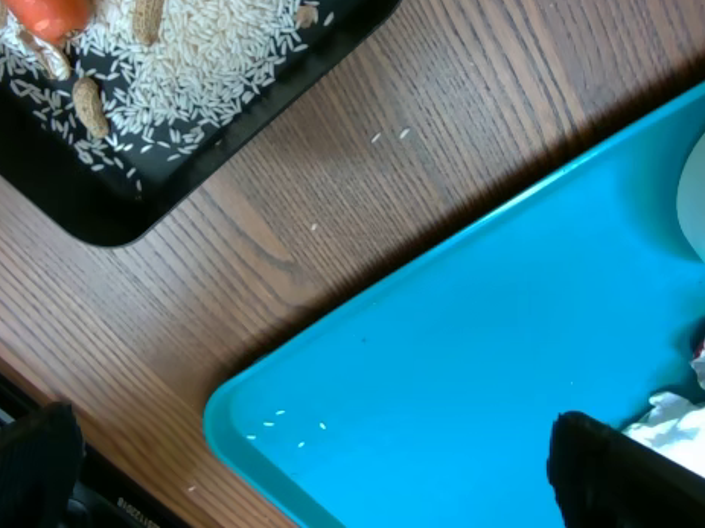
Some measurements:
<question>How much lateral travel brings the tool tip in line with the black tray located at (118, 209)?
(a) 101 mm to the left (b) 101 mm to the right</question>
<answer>(a) 101 mm to the left</answer>
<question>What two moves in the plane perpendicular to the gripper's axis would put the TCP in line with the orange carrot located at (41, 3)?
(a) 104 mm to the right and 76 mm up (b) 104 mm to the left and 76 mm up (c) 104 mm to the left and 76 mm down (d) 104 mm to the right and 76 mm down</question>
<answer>(b) 104 mm to the left and 76 mm up</answer>
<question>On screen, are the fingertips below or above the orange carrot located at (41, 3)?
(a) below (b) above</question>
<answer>(a) below</answer>
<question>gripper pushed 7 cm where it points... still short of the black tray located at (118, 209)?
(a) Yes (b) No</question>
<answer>(a) Yes</answer>
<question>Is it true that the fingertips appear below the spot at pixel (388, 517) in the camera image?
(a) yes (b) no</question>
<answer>(b) no</answer>
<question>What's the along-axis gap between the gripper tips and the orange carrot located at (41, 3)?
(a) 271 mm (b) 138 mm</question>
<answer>(b) 138 mm</answer>
